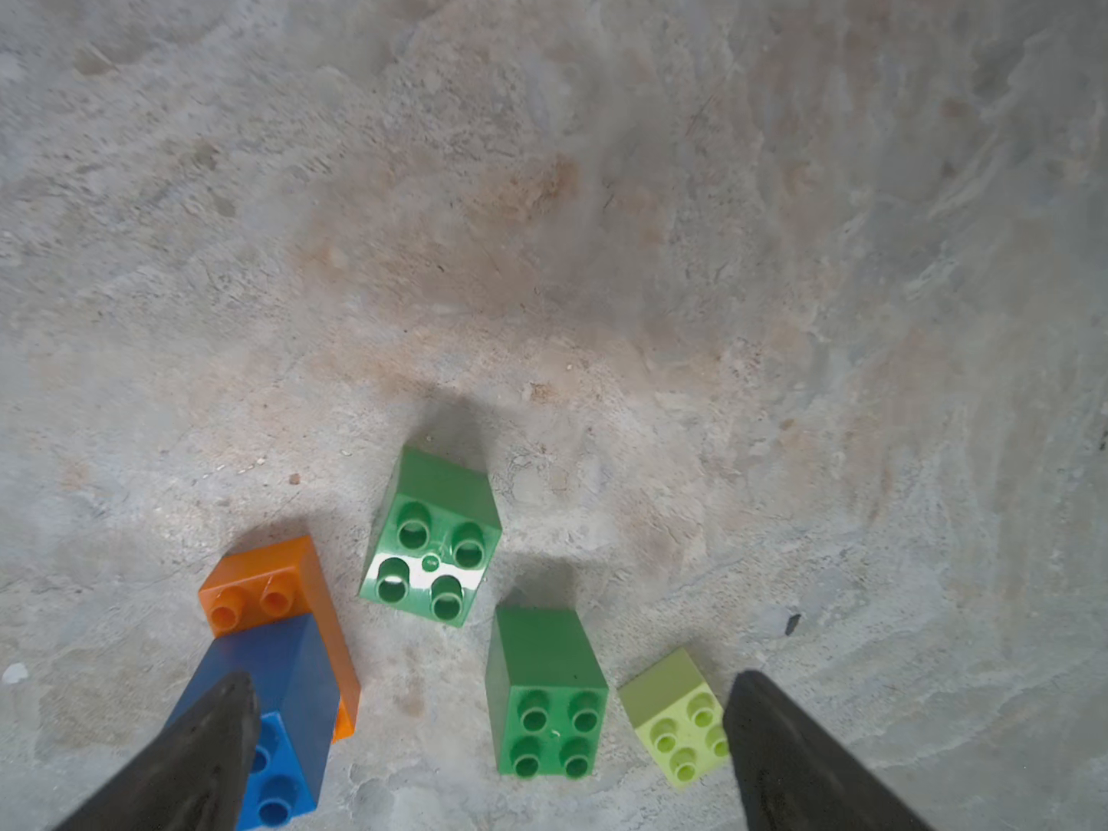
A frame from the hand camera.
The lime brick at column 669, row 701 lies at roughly 19.2 cm from the camera.
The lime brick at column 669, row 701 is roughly 3.1 cm across.
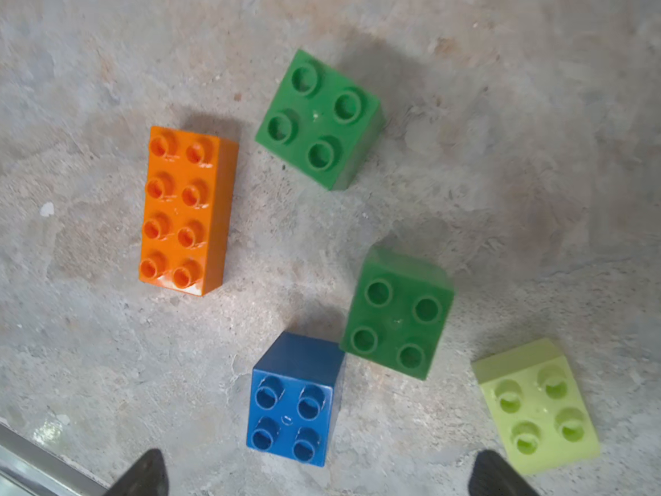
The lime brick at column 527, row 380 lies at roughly 14.3 cm from the camera.
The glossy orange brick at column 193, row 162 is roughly 3.5 cm across.
